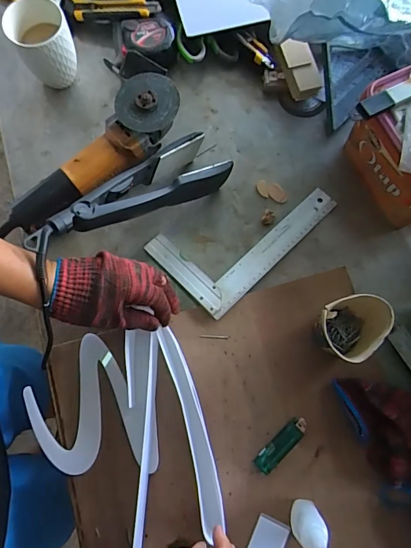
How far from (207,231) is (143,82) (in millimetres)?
222

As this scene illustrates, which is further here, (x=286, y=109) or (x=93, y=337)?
(x=286, y=109)

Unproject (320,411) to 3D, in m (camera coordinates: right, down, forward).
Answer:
(0.148, 0.176, 0.504)

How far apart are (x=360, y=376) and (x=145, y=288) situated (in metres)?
0.30

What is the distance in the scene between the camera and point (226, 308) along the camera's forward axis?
1.750 feet

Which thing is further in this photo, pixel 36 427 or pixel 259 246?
pixel 259 246

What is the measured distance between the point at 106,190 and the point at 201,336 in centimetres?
22.3

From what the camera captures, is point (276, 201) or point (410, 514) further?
point (276, 201)

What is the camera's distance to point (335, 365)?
0.52 meters

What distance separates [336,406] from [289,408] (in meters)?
0.06

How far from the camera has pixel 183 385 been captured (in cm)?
49.3

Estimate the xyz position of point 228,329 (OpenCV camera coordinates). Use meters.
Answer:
(0.031, 0.075, 0.532)

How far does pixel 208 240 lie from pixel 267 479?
0.33m

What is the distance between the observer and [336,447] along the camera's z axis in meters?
0.49

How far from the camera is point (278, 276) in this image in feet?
1.85

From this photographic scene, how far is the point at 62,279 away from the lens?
0.42 meters

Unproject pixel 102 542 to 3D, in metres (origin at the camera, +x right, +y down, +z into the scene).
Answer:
(-0.124, 0.324, 0.475)

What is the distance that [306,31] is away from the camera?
50.2cm

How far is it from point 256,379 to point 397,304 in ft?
0.78

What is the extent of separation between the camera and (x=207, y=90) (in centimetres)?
65.0

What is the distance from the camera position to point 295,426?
19.56 inches
